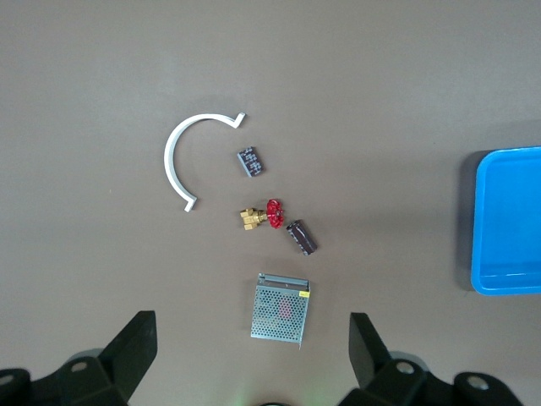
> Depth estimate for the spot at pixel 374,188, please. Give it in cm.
About 58.8cm
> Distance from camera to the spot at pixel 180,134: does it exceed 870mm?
No
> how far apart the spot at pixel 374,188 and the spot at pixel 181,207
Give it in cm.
About 35.7cm
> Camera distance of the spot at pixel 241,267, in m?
About 0.634m
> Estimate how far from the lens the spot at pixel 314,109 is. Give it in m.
About 0.563m
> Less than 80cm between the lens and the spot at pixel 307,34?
Yes
